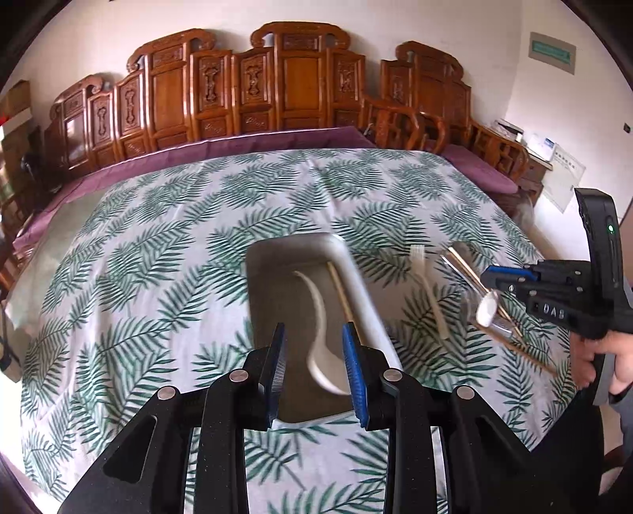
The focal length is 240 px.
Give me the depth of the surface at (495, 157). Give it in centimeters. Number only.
107.7

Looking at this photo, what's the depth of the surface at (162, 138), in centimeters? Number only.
97.8

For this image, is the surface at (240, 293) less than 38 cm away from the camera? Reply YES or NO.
YES.

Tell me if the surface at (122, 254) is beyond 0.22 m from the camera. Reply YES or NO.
YES.

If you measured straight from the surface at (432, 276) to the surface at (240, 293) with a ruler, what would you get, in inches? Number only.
10.9

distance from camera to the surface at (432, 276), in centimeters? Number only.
34.0

